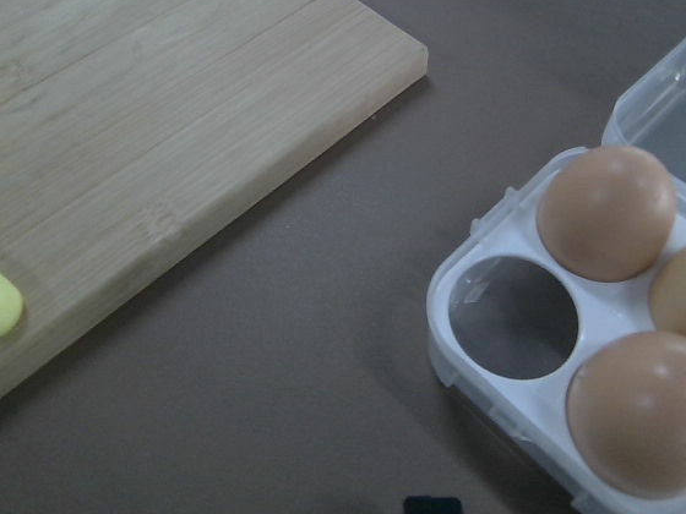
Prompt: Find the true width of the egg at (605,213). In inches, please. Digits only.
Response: 1.6

